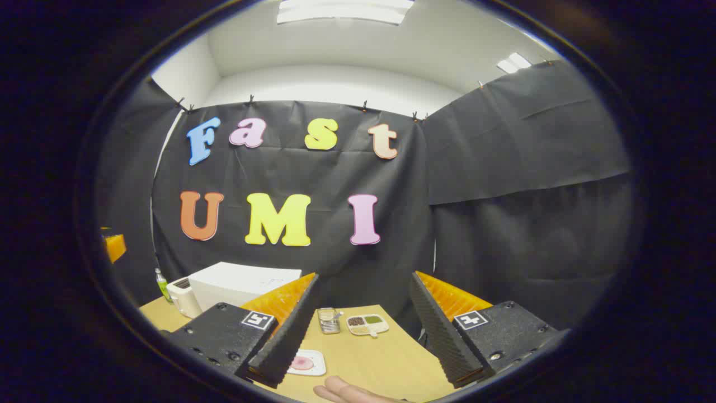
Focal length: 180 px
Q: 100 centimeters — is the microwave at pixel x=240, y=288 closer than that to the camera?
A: Yes
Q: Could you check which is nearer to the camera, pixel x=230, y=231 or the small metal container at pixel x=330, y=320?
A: The small metal container at pixel x=330, y=320
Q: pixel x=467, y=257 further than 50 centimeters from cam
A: Yes
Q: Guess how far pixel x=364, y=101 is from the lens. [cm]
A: 107.5 centimeters
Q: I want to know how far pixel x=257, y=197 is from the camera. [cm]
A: 81.3 centimeters
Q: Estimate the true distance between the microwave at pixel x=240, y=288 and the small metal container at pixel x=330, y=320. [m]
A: 0.345 meters
